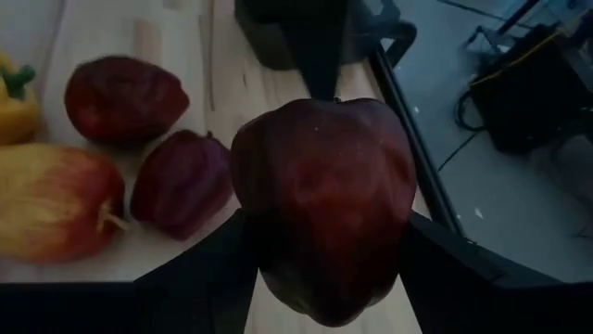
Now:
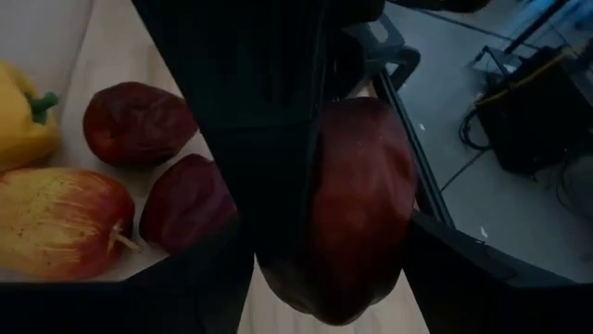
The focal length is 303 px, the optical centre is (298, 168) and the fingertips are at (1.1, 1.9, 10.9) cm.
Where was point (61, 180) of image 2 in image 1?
[42, 157]
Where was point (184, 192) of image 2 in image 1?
[177, 169]
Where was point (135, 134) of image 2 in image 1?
[122, 108]
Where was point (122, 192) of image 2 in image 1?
[110, 169]
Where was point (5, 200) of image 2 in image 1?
out of view
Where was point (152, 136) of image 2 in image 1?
[140, 111]
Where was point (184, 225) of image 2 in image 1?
[179, 203]
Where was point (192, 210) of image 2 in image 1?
[186, 187]
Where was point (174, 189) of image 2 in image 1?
[166, 166]
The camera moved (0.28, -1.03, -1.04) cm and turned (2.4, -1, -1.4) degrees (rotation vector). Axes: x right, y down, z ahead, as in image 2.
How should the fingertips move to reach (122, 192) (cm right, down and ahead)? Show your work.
In image 1: (110, 169)
Lens distortion: small
Corrected for the turn = (110, 169) rotated by (-2.4, 1, 1.4) degrees = (117, 177)
Parallax in y = 177 − 192 = -15 px
Pixels from centre = 177 − 168 = 9 px
Depth = (focal length × move down − pixels from centre × move ahead) / parallax = (303 × (-1.03) − 9 × (-1.04)) / (-15) = (-312.09 − (-9.36)) / (-15) = -302.73 / (-15) = 20.2 cm
Right of the camera = (x − centre x) × depth / focal length = (122 − 298) × 20.2 / 303 = -11.7 cm
Down from the camera = (y − centre y) × depth / focal length = (192 − 168) × 20.2 / 303 = 1.6 cm
Offset = (right, down, depth) − fingertips = (-11.7, 1.6, 20.2) − (1.1, 1.9, 10.9) = (-12.8, -0.3, 9.3) cm
Between the fingers? no
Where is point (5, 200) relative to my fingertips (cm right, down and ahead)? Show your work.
In image 1: out of view, so can't triangulate
Estimated depth ≈ 17.0 cm
Right of the camera ≈ -16.7 cm
Down from the camera ≈ 1.8 cm
Offset = (right, down, depth) − fingertips = (-16.7, 1.8, 17.0) − (1.1, 1.9, 10.9) = (-17.8, -0.1, 6.1) cm
Between the fingers? no
